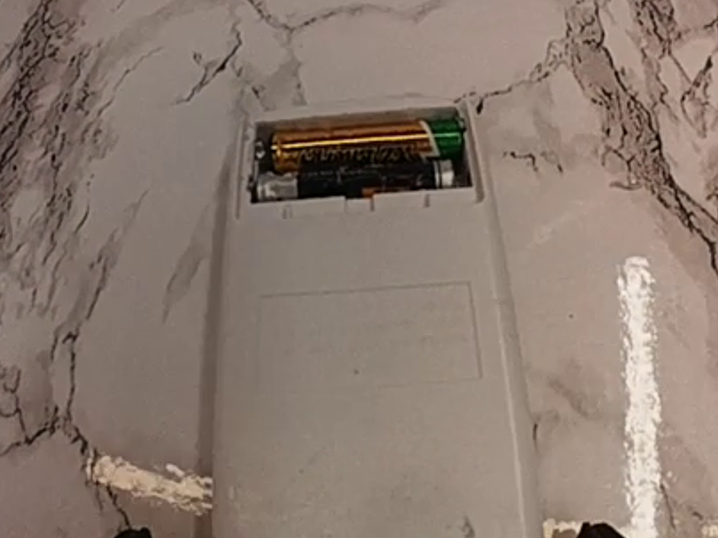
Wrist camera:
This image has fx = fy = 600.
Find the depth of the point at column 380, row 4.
16.8 cm
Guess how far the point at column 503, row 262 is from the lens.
10.8 cm
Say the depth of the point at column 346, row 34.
16.2 cm
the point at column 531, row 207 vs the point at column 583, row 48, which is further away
the point at column 583, row 48
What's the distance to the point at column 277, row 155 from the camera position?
12.8 cm
